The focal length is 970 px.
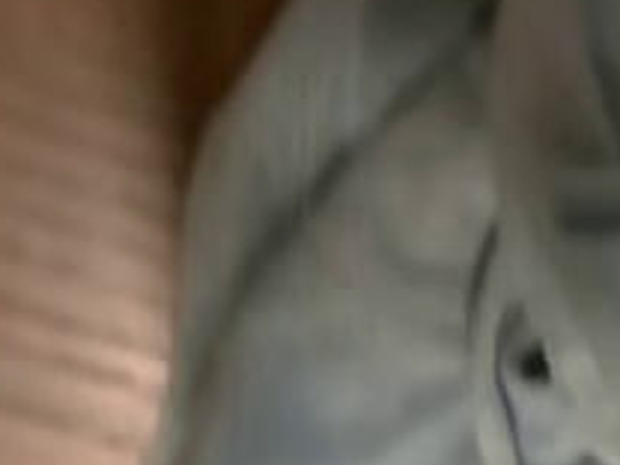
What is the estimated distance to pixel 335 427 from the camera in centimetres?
13.9

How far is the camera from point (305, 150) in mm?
135

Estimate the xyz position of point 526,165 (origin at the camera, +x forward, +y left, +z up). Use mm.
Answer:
(115, -26, 8)

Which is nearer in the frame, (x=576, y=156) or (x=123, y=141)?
(x=576, y=156)

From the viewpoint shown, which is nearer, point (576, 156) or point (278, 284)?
point (576, 156)

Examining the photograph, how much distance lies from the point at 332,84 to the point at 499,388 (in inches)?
1.87

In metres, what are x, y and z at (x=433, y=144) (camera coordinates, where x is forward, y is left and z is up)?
(0.129, -0.016, 0.012)

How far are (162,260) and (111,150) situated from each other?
0.02 meters

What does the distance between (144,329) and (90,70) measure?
38 millimetres

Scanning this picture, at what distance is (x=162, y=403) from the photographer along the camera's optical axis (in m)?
0.15

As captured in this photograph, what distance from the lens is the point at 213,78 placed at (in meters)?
0.14

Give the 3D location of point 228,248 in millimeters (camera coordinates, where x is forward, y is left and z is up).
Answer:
(140, 10, -2)

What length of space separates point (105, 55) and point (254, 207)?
2.9 cm

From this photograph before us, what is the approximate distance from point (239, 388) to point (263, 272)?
0.02 meters

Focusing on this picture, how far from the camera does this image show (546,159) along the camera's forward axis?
11.4cm

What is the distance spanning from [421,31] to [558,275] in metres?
0.04

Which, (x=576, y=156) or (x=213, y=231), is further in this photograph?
(x=213, y=231)

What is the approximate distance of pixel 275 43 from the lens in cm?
13.6

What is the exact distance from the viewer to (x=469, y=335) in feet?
0.44

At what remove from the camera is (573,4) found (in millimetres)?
112

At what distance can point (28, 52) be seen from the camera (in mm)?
143
